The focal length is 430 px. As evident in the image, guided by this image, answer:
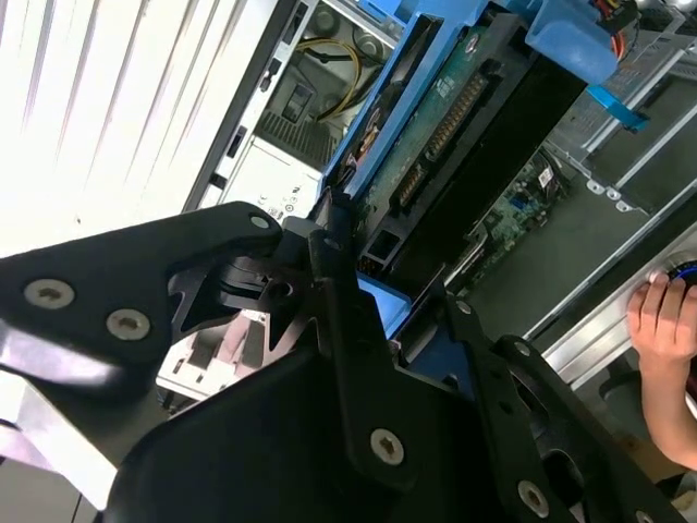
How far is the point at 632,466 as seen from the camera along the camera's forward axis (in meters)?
0.09

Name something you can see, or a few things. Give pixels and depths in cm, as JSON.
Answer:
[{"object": "disk", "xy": [462, 116], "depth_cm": 11.1}]

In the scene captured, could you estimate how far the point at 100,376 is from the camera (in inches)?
2.44

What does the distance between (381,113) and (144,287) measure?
12.9 centimetres

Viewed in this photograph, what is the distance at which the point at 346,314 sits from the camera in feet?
0.29

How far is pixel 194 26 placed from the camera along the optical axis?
0.43m

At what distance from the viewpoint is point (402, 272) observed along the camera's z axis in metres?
0.13

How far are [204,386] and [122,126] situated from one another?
1.397 ft

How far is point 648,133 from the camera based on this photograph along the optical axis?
1.150 ft

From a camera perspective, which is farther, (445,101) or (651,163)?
(651,163)

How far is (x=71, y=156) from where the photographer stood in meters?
0.50

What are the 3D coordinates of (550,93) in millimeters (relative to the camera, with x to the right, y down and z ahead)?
(50, -41, 105)

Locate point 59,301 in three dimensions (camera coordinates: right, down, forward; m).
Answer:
(-0.044, 0.006, 0.065)

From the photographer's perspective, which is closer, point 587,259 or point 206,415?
point 206,415

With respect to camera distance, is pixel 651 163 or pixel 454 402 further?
pixel 651 163

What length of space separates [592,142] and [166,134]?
432 mm

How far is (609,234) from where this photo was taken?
0.39 meters

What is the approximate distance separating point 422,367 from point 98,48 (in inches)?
19.46
